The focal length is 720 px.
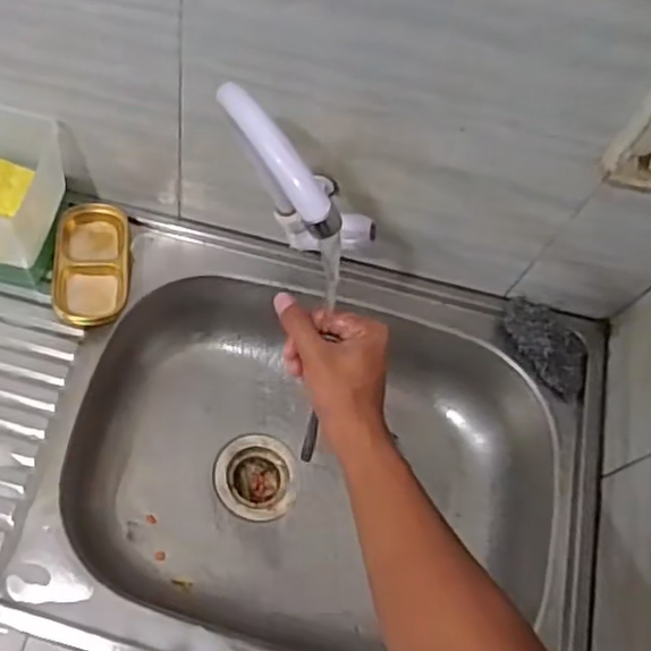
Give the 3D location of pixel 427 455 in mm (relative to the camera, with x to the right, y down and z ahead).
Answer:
(123, 168, 956)

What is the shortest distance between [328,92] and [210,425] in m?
0.42

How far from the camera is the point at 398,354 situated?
987mm

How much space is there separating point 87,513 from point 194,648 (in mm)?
215

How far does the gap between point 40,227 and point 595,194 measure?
0.55m

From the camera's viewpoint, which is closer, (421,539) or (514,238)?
(421,539)

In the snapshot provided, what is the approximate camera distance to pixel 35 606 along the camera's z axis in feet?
2.14

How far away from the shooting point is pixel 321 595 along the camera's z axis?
0.84m

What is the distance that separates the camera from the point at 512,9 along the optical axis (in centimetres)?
56.7

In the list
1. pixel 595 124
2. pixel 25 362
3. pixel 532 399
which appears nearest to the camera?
pixel 595 124

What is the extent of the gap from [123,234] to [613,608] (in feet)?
2.06

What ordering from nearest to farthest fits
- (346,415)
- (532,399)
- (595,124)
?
(346,415)
(595,124)
(532,399)

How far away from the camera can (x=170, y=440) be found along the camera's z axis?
85.9 cm

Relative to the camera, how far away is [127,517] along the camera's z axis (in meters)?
0.81

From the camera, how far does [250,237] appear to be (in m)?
0.86

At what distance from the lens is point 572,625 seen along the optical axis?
2.443ft

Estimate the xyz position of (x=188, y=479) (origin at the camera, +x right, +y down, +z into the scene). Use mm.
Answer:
(-169, 189, 856)

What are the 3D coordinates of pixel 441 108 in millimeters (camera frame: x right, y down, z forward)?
(93, -185, 653)

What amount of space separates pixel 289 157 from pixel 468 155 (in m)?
0.27

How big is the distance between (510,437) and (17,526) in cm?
56.5

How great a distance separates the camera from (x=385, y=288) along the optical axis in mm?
864

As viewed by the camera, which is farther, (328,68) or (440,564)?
(328,68)
